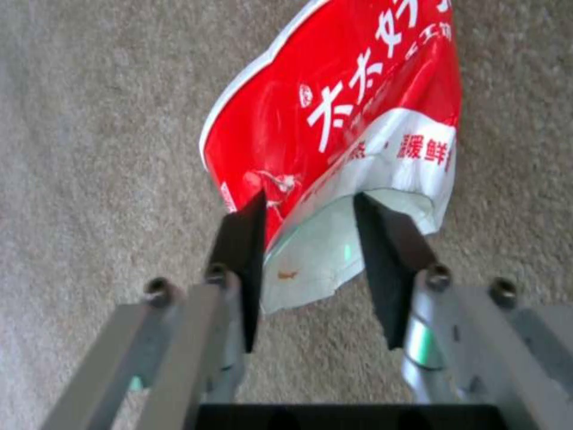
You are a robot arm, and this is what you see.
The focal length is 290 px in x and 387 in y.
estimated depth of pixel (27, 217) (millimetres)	356
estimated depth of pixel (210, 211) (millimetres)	224
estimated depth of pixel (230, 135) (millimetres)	167
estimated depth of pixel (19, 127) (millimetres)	342
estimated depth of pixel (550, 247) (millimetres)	134
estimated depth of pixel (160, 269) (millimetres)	257
